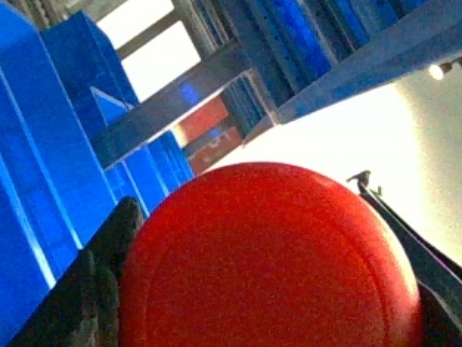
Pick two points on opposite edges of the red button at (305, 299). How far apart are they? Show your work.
True size ≈ 3.7 cm
Opposite edges: (120, 299), (419, 299)
Size in the image = 419 - 120 = 299 px
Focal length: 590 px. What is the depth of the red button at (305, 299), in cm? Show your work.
Distance from the camera = focal length × true size / size in the image = 590 × 3.7 / 299 = 7.3 cm
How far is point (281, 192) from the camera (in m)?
0.07
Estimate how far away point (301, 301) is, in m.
0.07
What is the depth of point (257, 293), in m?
0.07
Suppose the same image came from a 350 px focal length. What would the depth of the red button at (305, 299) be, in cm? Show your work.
Distance from the camera = focal length × true size / size in the image = 350 × 3.7 / 299 = 4.3 cm
